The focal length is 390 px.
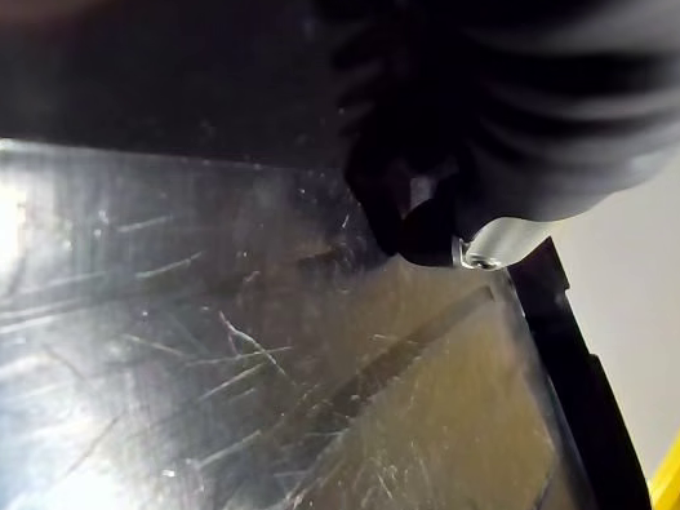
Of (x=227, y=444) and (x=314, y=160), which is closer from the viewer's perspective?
(x=227, y=444)

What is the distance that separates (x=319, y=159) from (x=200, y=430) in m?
0.070

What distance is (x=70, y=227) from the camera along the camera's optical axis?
0.253 ft

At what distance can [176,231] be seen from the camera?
0.258ft

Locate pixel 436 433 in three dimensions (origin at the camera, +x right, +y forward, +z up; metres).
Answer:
(0.029, 0.119, -0.054)

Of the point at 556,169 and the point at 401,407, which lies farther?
the point at 401,407

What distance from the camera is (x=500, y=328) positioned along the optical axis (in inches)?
5.97

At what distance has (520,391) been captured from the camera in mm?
156

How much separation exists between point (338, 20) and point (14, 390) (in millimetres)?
89

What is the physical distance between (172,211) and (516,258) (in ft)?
0.276

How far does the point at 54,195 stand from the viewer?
0.073m

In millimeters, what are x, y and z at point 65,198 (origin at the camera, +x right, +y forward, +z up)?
(-55, 76, 11)

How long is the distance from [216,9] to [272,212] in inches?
1.84

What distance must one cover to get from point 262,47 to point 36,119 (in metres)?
0.044

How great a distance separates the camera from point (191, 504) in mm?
69

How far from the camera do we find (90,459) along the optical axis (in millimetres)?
63

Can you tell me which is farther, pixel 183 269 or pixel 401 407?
pixel 401 407

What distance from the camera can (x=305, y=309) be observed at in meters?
0.100

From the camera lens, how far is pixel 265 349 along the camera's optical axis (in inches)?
3.47

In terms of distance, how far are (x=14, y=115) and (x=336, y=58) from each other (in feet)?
0.191

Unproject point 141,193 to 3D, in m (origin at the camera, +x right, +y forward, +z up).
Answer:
(-0.041, 0.078, 0.013)
